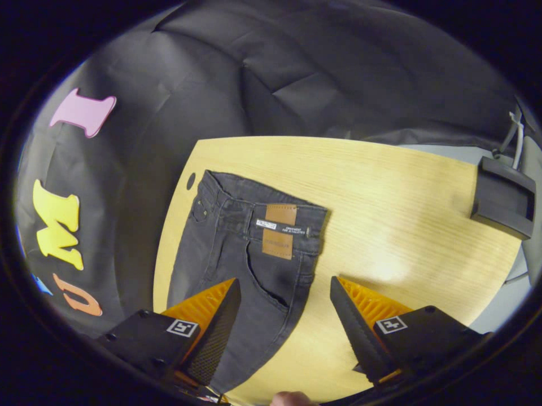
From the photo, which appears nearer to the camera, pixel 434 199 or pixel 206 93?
pixel 434 199

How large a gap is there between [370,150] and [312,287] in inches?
7.16

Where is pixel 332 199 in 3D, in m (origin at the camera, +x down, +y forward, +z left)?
(-0.005, 0.186, -0.066)

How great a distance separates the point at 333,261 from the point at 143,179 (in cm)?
62.0

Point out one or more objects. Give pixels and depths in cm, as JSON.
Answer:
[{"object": "waist", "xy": [260, 206], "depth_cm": 24.0}, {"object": "small dark tag", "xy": [282, 228], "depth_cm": 21.3}]

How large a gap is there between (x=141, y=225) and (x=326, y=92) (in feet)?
3.20

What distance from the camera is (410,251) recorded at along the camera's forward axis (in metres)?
0.12

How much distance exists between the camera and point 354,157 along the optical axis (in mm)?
179

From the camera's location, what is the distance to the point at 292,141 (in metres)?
0.25

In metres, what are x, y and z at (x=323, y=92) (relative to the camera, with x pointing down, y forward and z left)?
(-0.573, 0.651, -0.224)

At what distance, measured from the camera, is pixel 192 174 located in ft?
1.63

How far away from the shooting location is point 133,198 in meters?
0.49

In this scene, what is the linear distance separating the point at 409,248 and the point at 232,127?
70.2 centimetres

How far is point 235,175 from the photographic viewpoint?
305 millimetres

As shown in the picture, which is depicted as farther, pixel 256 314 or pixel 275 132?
pixel 275 132

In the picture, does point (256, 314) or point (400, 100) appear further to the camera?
point (400, 100)

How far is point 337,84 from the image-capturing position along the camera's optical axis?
1.930 feet

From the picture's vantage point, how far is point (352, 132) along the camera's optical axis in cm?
85.8
